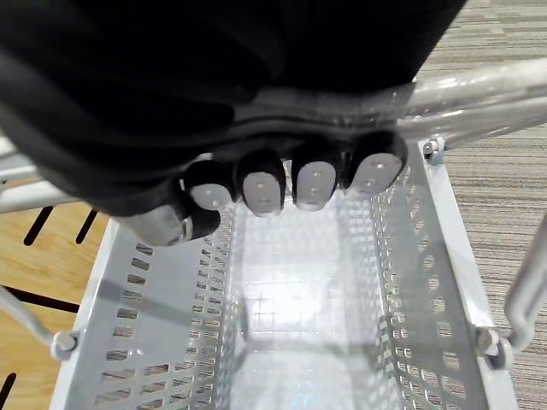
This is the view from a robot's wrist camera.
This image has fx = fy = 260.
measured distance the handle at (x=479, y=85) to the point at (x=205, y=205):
3.3 inches
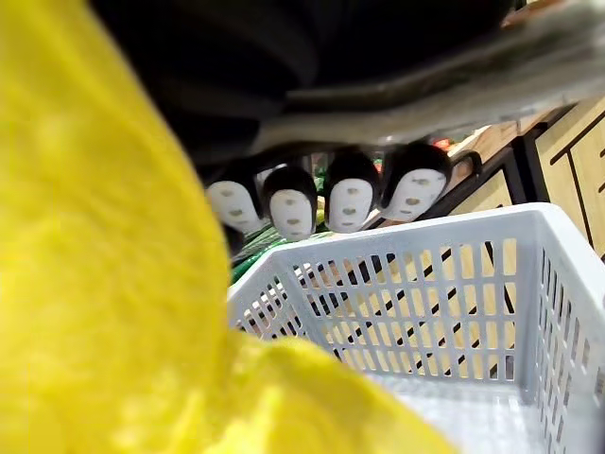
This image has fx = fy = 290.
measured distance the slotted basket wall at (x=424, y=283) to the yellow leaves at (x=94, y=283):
10.3 inches
